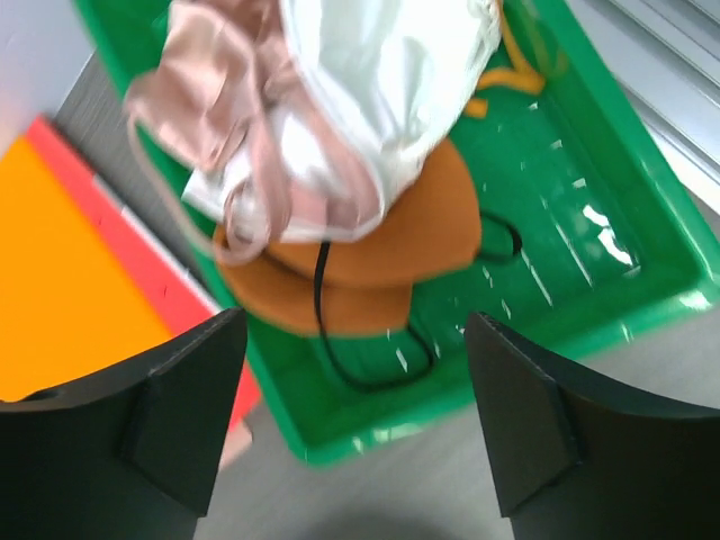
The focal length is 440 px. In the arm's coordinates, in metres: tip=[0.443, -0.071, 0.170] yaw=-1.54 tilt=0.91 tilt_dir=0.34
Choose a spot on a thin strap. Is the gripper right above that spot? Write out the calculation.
Thin strap: pixel (361, 387)
Spot straight below the gripper: (441, 292)
Error right in the image ≈ -0.054 m
Error up in the image ≈ -0.066 m
Image right, in the arm's axes = (cos(yaw), sin(yaw)) = (cos(-1.54), sin(-1.54)) = (0.031, -1.000)
Image up, in the arm's axes = (-sin(yaw), cos(yaw)) = (1.000, 0.031)
Move = error right · image right + error up · image up = -0.054 · (0.031, -1.000) + (-0.066) · (1.000, 0.031) = (-0.068, 0.052) m
Goal = tip + move = (0.443, -0.071) + (-0.068, 0.052) = (0.375, -0.019) m
Distance to move = √((-0.068)² + 0.052²) = 0.086 m
Lined up (within 0.02 m)? 0.086 ≥ 0.02, so no
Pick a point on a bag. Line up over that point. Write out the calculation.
Bag: pixel (306, 109)
Spot straight below the gripper: (441, 292)
Error right in the image ≈ -0.064 m
Error up in the image ≈ 0.105 m
Image right, in the arm's axes = (cos(yaw), sin(yaw)) = (cos(-1.54), sin(-1.54)) = (0.031, -1.000)
Image up, in the arm's axes = (-sin(yaw), cos(yaw)) = (1.000, 0.031)
Move = error right · image right + error up · image up = -0.064 · (0.031, -1.000) + 0.105 · (1.000, 0.031) = (0.103, 0.067) m
Goal = tip + move = (0.443, -0.071) + (0.103, 0.067) = (0.546, -0.004) m
Distance to move = √(0.103² + 0.067²) = 0.123 m
Lined up to begin with (within 0.02 m)? 0.123 ≥ 0.02, so no
